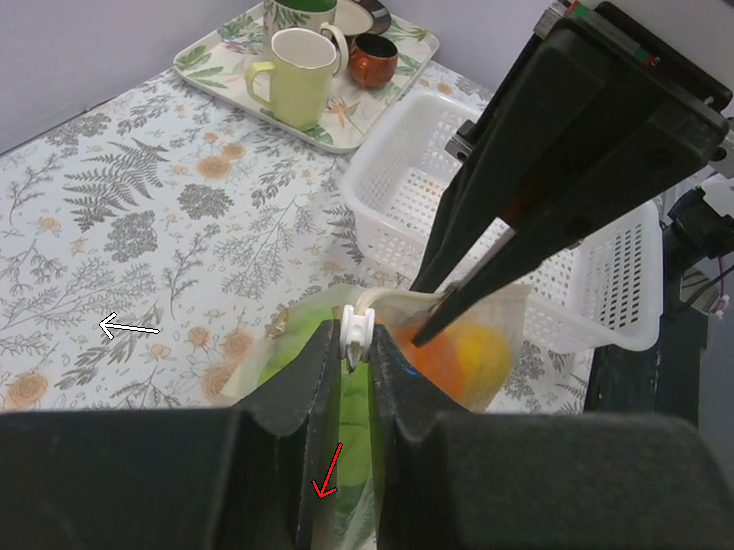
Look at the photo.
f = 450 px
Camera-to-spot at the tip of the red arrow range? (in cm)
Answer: 7.9
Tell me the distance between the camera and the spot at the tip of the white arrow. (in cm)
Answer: 42.1
